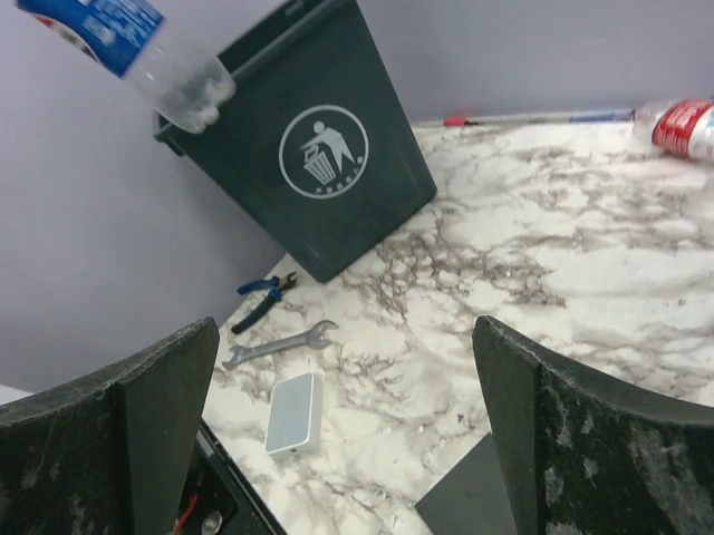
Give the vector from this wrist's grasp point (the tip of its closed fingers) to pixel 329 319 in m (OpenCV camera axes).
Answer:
(-0.042, 0.055, 0.526)

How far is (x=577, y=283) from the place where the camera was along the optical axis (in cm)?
49.5

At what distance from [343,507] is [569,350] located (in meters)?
0.290

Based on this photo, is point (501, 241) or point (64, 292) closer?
point (501, 241)

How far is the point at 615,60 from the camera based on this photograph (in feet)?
1.987

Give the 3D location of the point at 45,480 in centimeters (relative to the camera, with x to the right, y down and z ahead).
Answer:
(-5.1, 3.4, 7.0)

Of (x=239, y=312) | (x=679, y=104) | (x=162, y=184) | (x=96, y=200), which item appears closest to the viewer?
(x=679, y=104)

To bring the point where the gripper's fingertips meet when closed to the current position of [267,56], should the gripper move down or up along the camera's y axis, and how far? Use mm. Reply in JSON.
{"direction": "up", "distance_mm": 272}

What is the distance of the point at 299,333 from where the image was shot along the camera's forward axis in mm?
686

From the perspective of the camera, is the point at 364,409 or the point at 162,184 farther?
the point at 162,184

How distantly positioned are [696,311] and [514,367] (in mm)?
412

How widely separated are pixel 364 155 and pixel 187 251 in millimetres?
383

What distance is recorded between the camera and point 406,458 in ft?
1.519

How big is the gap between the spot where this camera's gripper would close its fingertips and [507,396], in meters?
0.058

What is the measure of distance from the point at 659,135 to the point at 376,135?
35.9 cm

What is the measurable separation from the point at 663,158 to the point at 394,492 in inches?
20.45

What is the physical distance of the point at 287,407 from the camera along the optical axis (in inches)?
22.46

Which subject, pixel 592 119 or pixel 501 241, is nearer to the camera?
pixel 501 241

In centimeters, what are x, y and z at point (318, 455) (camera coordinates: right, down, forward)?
(-5.0, 22.2, 52.3)

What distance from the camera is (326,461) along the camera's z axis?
0.511m

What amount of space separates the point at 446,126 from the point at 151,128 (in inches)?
21.75

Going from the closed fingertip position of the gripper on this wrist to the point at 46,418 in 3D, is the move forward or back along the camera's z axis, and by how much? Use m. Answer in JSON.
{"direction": "back", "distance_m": 0.078}

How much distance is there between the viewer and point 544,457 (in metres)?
0.091

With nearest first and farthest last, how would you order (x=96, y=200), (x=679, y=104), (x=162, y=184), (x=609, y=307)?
(x=609, y=307) → (x=679, y=104) → (x=96, y=200) → (x=162, y=184)

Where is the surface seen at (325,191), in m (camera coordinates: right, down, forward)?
(-0.051, -0.116, 0.639)

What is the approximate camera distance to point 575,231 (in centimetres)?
54.5

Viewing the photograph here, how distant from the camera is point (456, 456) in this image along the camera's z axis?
43.6cm
